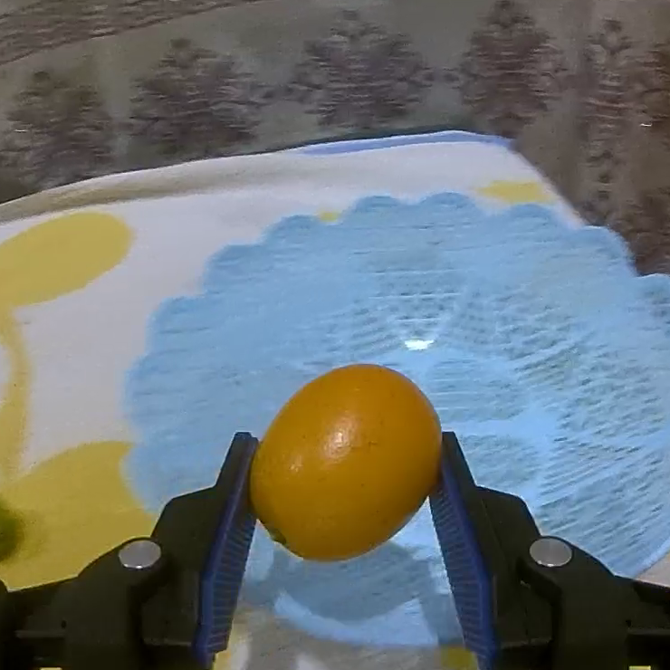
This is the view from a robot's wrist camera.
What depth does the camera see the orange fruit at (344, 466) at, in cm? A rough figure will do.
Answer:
10 cm
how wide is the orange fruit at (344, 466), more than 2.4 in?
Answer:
no
